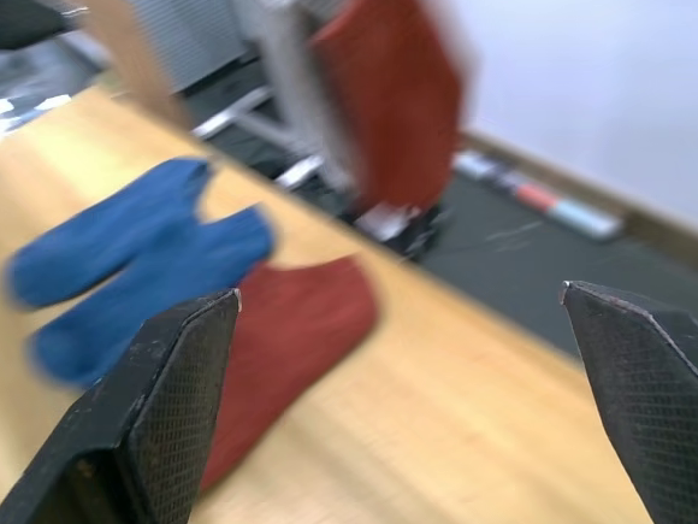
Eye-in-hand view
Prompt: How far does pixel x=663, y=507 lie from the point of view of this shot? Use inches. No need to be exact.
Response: 3

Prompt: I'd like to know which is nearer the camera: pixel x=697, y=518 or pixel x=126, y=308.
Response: pixel x=697, y=518

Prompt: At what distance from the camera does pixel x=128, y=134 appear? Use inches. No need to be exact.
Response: 20

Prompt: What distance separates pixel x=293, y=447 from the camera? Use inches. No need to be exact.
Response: 10

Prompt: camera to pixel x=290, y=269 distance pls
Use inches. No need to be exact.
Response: 12

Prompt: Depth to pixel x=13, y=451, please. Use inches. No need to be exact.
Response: 11

